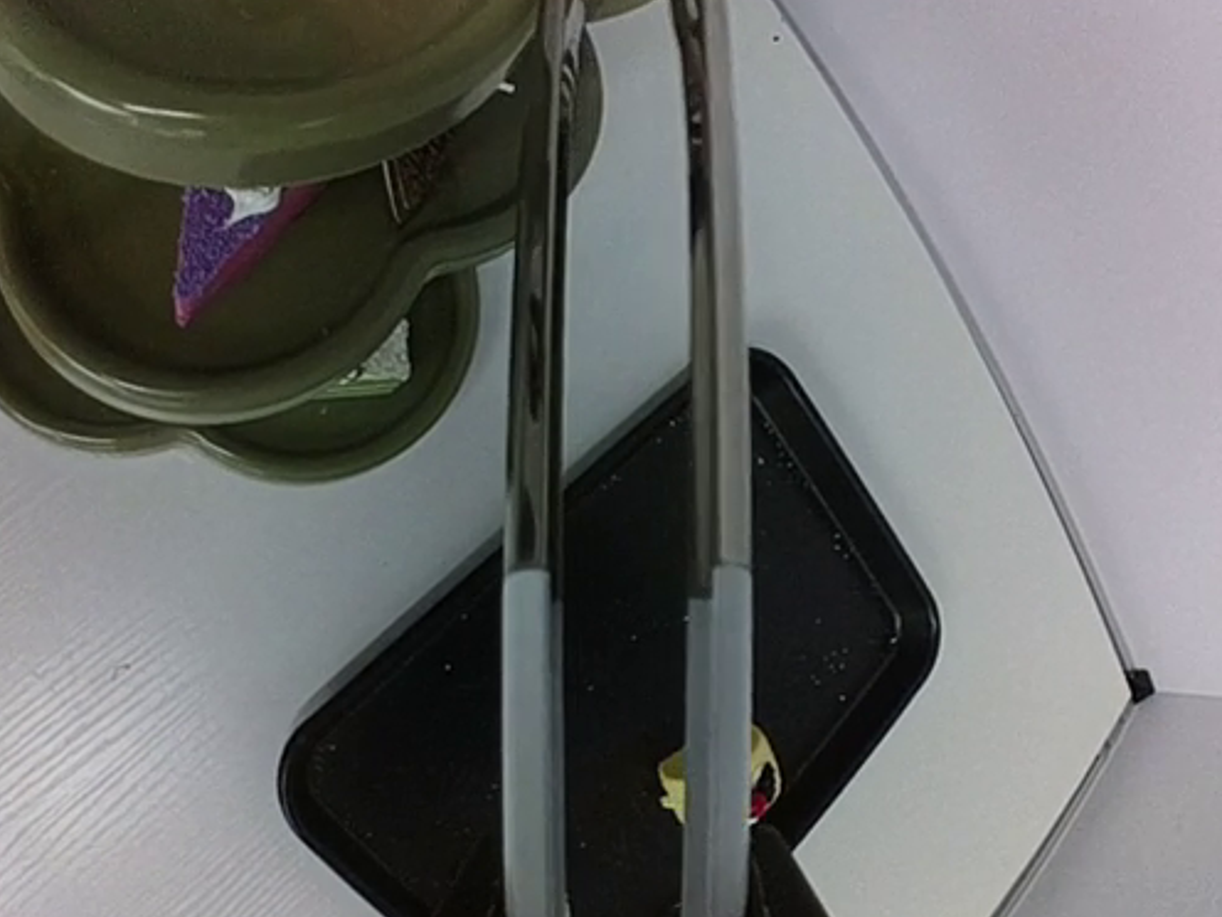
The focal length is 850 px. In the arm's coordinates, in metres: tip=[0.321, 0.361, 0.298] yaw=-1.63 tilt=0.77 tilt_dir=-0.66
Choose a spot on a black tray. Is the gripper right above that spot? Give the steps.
Black tray: at (392, 767)
Where the gripper would land: (630, 869)
Error right in the image: about 0.033 m (measured in the arm's xy plane; from this camera angle, the point appears left of the landing spot)
Error up in the image: about -0.056 m (measured in the arm's xy plane; from this camera angle, the point appears above the landing spot)
Image right, in the arm's axes = (cos(yaw), sin(yaw)) = (cos(-1.63), sin(-1.63)) = (-0.059, -0.998)
Image up, in the arm's axes = (-sin(yaw), cos(yaw)) = (0.998, -0.059)
Move = error right * image right + error up * image up = 0.033 * (-0.059, -0.998) + (-0.056) * (0.998, -0.059) = (-0.058, -0.030) m
Goal = tip + move = (0.321, 0.361) + (-0.058, -0.030) = (0.263, 0.331) m
Length of the move = sqrt((-0.058)^2 + (-0.030)^2) = 0.065 m
Lined up (within 0.02 m)? 0.065 >= 0.02, so no
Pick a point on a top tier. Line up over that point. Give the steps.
Top tier: at (213, 16)
Where the gripper would land: (630, 869)
Error right in the image: about -0.058 m
Error up in the image: about 0.132 m
Image right, in the arm's axes = (cos(yaw), sin(yaw)) = (cos(-1.63), sin(-1.63)) = (-0.059, -0.998)
Image up, in the arm's axes = (-sin(yaw), cos(yaw)) = (0.998, -0.059)
Move = error right * image right + error up * image up = -0.058 * (-0.059, -0.998) + 0.132 * (0.998, -0.059) = (0.135, 0.050) m
Goal = tip + move = (0.321, 0.361) + (0.135, 0.050) = (0.456, 0.411) m
Length of the move = sqrt(0.135^2 + 0.050^2) = 0.144 m
Lined up already (within 0.02 m)? 0.144 >= 0.02, so no
